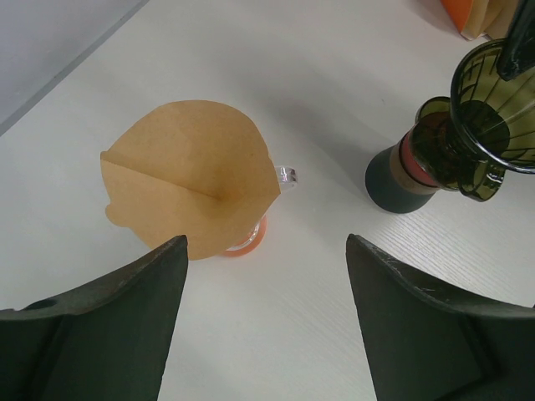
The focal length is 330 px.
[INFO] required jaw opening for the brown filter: 4.2 inches
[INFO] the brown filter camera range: 10.1 inches
